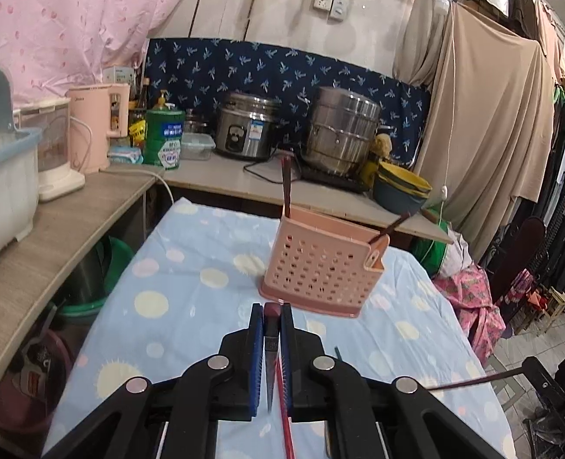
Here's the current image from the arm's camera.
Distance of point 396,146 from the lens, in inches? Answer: 47.2 inches
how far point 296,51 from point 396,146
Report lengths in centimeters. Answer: 66.0 centimeters
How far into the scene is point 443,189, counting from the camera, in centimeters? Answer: 96.5 centimeters
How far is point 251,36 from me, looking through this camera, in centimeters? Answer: 108.2 centimeters
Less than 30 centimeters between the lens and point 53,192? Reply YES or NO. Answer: NO
